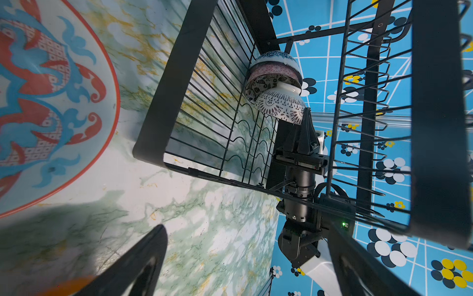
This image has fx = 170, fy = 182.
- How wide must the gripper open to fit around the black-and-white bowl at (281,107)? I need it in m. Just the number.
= 0.088
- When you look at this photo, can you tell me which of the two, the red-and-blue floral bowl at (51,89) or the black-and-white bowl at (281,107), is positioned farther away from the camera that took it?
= black-and-white bowl
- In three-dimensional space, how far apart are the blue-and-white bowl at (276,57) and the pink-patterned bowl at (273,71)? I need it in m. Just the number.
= 0.032
